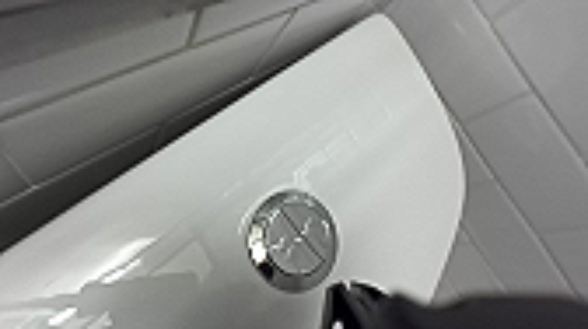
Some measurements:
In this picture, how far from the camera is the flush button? 0.198 m
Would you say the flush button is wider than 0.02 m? yes
